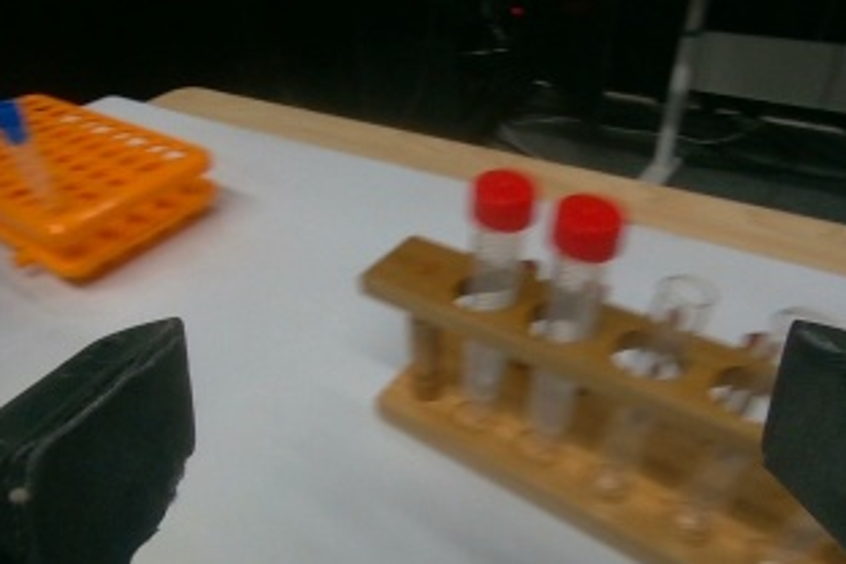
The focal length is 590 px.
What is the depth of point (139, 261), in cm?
39.1
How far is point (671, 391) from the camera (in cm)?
17.2
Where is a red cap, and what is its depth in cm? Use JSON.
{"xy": [502, 188], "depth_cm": 17.7}
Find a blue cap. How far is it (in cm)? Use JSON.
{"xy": [4, 112], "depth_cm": 30.6}
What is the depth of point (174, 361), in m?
0.080
